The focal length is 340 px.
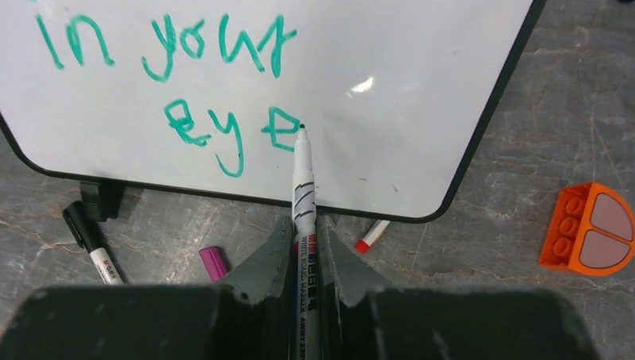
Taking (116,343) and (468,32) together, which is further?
(468,32)

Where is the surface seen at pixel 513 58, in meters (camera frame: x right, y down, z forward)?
(0.095, -0.059, 0.168)

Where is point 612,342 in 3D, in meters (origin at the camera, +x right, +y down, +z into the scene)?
(0.212, 0.117, 0.249)

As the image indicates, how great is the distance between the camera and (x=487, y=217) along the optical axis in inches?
10.35

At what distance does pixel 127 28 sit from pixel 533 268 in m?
0.307

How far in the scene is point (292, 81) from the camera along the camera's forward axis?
0.185 metres

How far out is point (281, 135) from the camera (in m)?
0.206

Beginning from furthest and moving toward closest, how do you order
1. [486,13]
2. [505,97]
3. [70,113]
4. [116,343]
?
[505,97] > [70,113] > [486,13] > [116,343]

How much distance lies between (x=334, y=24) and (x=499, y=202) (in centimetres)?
18.9

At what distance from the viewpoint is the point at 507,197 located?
0.266m

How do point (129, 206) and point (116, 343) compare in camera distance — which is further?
point (129, 206)

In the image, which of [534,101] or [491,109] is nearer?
[491,109]

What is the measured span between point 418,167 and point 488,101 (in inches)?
2.10

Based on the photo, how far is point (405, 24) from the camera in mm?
163

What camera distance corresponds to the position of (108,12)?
169 millimetres

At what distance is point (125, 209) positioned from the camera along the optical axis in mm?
257

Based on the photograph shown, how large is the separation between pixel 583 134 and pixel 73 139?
14.86 inches

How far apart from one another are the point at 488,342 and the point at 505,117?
290 mm

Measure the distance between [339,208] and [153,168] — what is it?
0.130 m

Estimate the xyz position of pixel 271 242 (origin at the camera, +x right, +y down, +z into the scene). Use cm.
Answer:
(-1.5, 2.0, 10.8)

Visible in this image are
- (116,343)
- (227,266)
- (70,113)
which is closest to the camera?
(116,343)

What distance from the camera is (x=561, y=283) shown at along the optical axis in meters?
0.255

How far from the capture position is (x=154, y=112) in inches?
7.95
